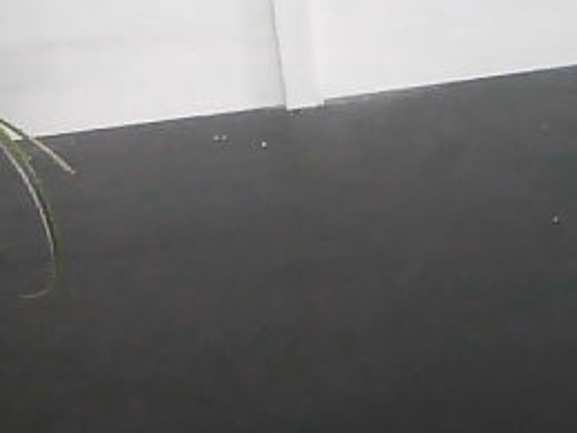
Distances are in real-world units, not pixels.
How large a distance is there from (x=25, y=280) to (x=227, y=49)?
0.29 meters

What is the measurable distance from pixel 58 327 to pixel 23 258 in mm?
97

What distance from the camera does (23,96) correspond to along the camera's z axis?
815 mm

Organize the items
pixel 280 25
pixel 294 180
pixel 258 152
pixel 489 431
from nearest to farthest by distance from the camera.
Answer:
pixel 489 431, pixel 294 180, pixel 258 152, pixel 280 25

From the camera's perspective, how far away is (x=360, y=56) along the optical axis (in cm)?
83.1

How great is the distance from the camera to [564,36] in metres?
0.84

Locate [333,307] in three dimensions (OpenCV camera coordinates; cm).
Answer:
(2.2, 4.4, 52.2)

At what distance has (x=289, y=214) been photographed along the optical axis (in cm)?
63.6

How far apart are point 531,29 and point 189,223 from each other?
1.136 ft

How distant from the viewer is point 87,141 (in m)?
0.81

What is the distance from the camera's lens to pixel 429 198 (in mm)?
633

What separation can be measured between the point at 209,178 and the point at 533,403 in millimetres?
333

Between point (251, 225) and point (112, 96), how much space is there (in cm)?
24.0

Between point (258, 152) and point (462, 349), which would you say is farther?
point (258, 152)

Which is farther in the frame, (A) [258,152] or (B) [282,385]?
(A) [258,152]

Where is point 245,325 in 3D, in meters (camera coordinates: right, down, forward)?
(-0.020, 0.051, 0.516)

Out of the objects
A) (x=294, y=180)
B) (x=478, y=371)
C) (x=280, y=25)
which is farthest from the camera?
(x=280, y=25)

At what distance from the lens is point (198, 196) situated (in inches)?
26.72

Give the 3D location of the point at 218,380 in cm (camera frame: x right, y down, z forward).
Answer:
(-3.0, 7.1, 47.3)

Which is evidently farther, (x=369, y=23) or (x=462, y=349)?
(x=369, y=23)

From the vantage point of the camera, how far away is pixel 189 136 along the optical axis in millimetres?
786

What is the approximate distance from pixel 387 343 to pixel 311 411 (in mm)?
60

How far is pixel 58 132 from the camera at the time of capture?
0.83 metres
